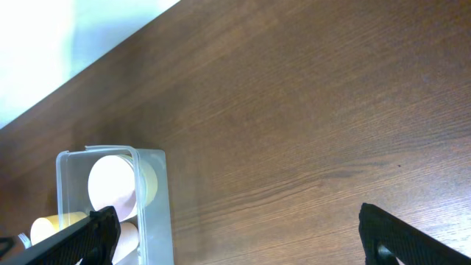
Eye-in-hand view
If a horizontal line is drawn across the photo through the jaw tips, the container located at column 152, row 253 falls below it.
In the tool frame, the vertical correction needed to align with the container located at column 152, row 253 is 0.289m down.
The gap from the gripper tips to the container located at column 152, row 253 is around 0.384m.
